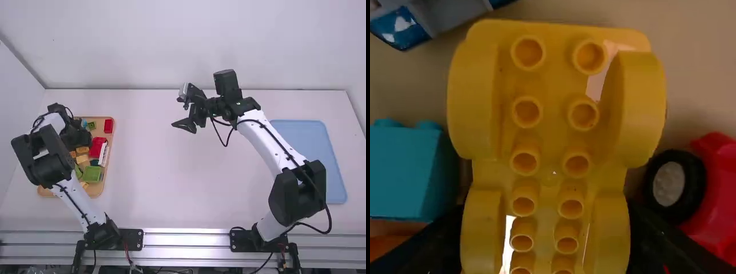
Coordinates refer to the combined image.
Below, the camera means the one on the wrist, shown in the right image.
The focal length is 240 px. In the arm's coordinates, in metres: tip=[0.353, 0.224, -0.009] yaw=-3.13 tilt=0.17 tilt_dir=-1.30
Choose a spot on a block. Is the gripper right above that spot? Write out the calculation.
Block: pixel (392, 171)
Going straight down, the gripper lands at: (548, 216)
Offset right in the image ≈ -0.050 m
Offset up in the image ≈ 0.027 m
Image right, in the arm's axes = (cos(yaw), sin(yaw)) = (cos(-3.13), sin(-3.13)) = (-1.000, -0.012)
Image up, in the arm's axes = (-sin(yaw), cos(yaw)) = (0.012, -1.000)
Move = offset right × image right + offset up × image up = -0.050 × (-1.000, -0.012) + 0.027 × (0.012, -1.000) = (0.050, -0.026) m
Goal = tip + move = (0.353, 0.224) + (0.050, -0.026) = (0.403, 0.198) m
Length of the move = √(0.050² + (-0.026)²) = 0.056 m
Lined up (within 0.02 m)? 0.056 ≥ 0.02, so no
